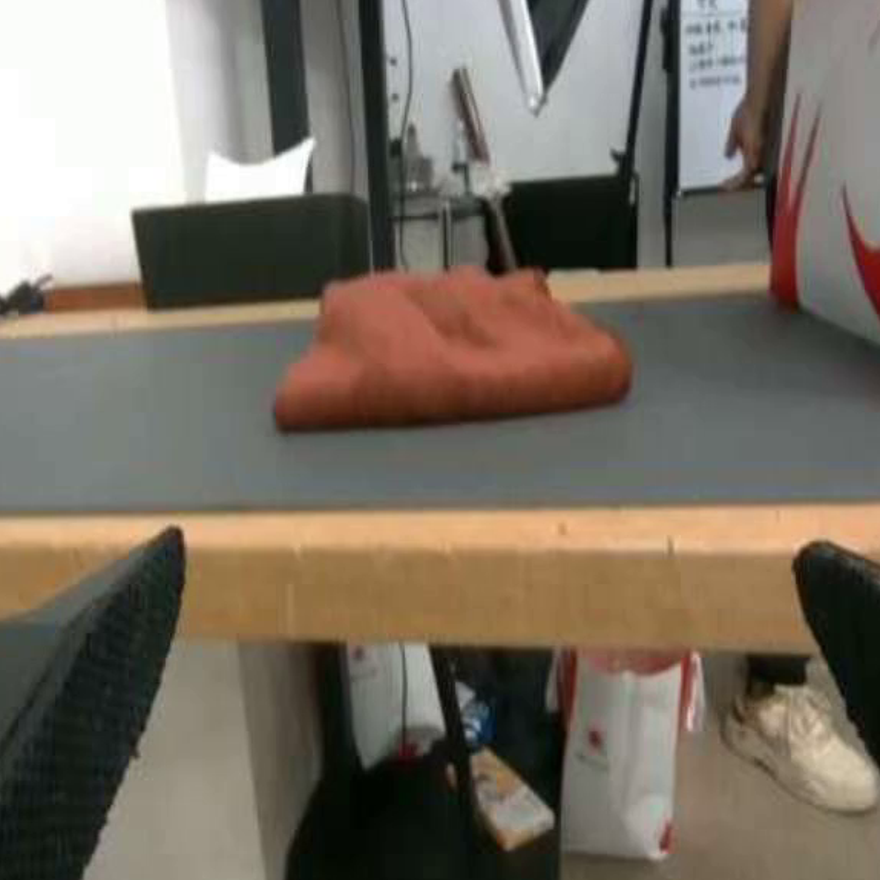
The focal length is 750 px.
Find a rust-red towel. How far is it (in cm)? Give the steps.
Location: (460, 344)
Edge pixels: (305, 355), (612, 335)
Span in pixels = √((612 − 305)² + (355 − 335)²) = 308 px
True span ≈ 12.6 cm
Distance from the camera = focal length × true span ÷ span in pixels = 750 × 12.6 ÷ 308 = 30.7 cm
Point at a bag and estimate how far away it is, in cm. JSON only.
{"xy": [630, 704], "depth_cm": 116.1}
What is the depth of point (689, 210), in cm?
254.8
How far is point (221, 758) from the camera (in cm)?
105.4
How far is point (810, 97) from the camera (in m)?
0.417
